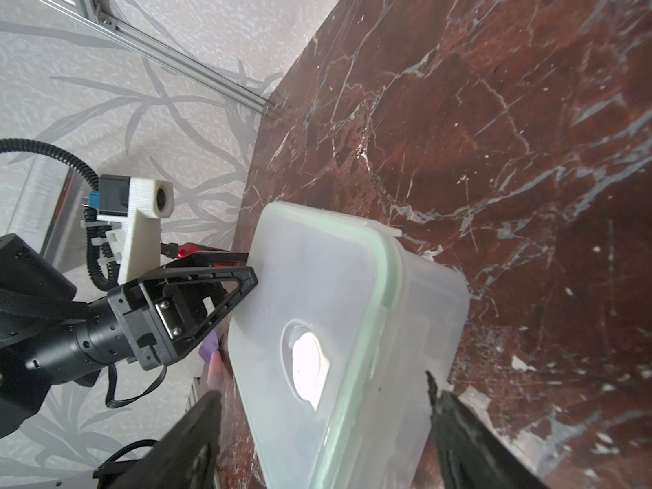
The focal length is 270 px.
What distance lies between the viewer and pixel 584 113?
0.13 meters

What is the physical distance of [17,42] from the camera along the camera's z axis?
55.9 centimetres

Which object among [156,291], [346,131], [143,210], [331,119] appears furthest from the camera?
[331,119]

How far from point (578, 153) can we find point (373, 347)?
12.3 cm

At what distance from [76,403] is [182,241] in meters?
0.40

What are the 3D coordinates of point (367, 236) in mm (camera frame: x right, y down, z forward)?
(18, -3, 122)

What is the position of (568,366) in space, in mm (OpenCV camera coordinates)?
(98, 46, 111)

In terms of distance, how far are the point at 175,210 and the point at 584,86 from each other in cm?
77.2

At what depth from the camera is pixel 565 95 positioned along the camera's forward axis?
134mm

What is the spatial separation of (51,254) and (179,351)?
553 millimetres

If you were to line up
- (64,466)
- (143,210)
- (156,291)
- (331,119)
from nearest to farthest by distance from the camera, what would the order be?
(156,291) → (143,210) → (331,119) → (64,466)

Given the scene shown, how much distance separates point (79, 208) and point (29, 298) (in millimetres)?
538

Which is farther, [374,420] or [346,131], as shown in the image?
[346,131]

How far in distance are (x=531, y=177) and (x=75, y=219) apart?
31.72 inches

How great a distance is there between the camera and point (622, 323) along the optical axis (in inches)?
4.00

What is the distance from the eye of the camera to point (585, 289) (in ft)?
0.37

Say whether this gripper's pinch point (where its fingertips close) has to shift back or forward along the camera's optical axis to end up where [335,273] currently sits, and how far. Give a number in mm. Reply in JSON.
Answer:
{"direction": "forward", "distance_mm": 43}

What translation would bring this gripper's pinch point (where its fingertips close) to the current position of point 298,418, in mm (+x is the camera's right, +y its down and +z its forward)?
(-14, 31, 43)

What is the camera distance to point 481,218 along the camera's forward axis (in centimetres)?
15.7

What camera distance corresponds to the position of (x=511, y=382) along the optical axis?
0.415 ft

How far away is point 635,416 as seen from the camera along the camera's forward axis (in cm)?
9.4

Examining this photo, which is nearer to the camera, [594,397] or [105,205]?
[594,397]

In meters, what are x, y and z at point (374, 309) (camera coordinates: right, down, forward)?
(0.019, 0.024, 0.108)

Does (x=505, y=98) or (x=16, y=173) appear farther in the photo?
(x=16, y=173)

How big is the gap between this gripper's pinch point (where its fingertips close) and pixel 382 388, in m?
0.03

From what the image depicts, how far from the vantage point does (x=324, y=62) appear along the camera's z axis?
0.43 meters

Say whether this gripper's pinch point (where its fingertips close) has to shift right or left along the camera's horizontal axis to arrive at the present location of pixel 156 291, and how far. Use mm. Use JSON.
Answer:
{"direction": "left", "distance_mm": 126}
